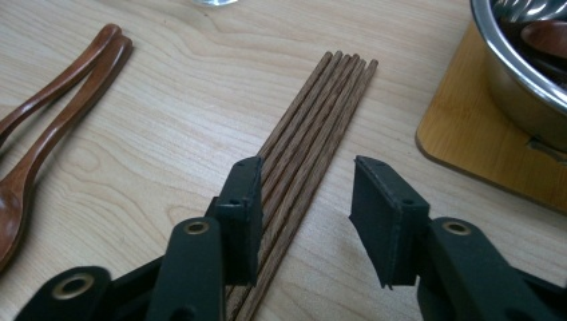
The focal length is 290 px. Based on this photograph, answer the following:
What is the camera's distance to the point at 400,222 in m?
0.071

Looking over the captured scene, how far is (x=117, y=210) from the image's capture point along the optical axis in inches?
5.89

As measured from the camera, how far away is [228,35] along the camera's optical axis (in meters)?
0.198

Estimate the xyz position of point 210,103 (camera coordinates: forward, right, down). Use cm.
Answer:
(17.3, -4.3, -3.4)

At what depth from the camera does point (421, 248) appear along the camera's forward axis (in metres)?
0.071

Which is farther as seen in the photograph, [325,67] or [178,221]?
[325,67]

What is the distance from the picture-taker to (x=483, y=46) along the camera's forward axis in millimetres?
165

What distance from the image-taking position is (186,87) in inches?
7.13

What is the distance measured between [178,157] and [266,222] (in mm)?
64

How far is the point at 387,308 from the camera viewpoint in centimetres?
11.7

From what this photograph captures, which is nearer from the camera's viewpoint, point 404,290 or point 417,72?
point 404,290

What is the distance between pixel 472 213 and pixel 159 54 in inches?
8.11

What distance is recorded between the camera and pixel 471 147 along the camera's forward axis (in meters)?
0.139

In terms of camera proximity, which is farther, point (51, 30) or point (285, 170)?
point (51, 30)

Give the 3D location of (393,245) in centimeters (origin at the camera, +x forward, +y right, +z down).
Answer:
(7.4, 2.8, 2.2)

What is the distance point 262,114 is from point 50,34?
0.621 ft

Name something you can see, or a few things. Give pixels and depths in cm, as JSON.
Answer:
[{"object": "chopsticks", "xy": [304, 154], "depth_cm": 14.6}]

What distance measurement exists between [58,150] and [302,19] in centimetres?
17.4
